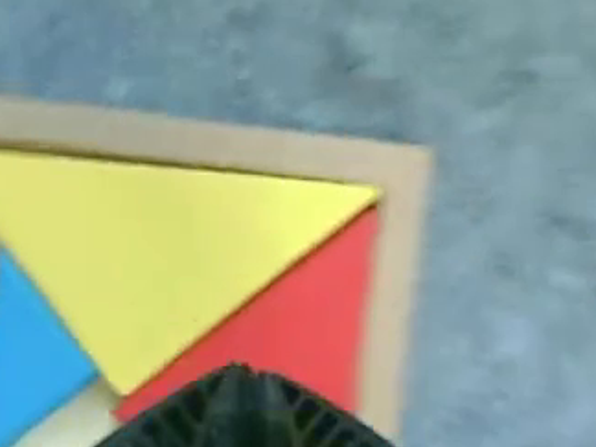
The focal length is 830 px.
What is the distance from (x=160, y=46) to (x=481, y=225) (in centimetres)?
8.5

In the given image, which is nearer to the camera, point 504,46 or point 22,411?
point 22,411

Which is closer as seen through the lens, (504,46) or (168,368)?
(168,368)

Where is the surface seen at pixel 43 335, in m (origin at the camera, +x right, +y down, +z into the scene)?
(-0.053, 0.023, 0.173)

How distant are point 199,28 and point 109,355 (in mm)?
78

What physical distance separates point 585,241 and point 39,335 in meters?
0.121

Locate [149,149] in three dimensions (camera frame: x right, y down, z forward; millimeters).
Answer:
(-32, -16, 181)

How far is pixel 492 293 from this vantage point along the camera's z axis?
185mm

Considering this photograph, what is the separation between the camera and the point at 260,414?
0.380 ft

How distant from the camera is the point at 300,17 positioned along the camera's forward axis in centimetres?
19.6

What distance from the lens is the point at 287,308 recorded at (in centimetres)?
17.5

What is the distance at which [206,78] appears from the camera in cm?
19.3

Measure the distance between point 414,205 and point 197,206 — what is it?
0.154 feet

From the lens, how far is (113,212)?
0.583 feet

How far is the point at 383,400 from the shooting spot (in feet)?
0.565

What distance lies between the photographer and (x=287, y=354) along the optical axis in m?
0.173

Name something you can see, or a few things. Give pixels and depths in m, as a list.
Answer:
- red triangle (286, 326): 0.174 m
